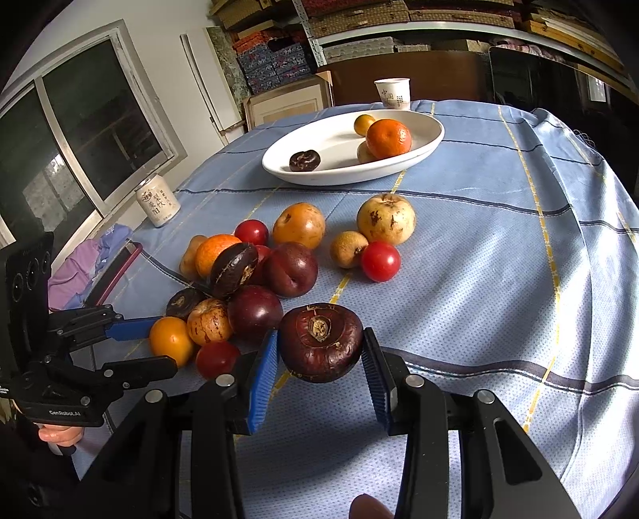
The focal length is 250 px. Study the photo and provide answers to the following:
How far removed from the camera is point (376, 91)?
101.9cm

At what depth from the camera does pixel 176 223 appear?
14.31 inches

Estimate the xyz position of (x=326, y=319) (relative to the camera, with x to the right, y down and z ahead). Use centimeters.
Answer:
(0.2, 2.3, 11.7)

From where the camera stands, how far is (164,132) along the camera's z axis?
42.60 inches

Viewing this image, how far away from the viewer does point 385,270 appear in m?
0.16

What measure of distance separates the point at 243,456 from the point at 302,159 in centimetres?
30.8

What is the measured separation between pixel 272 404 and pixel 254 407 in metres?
0.07

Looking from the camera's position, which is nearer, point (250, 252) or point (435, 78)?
point (250, 252)

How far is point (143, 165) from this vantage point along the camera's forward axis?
1058mm

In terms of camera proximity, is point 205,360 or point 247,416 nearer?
point 247,416

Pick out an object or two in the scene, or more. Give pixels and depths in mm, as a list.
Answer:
- worktop [479, 280]: 145 mm
- dark chestnut [320, 341]: 110 mm

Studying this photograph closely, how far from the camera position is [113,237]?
593mm

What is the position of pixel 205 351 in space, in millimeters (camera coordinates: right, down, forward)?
(-74, 51, 139)

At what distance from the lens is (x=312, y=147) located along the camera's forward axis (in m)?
0.37

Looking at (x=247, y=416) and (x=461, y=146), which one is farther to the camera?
(x=461, y=146)

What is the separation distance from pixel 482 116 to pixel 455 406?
0.54 metres

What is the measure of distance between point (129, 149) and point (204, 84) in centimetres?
62.9

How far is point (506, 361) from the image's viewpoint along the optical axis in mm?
102
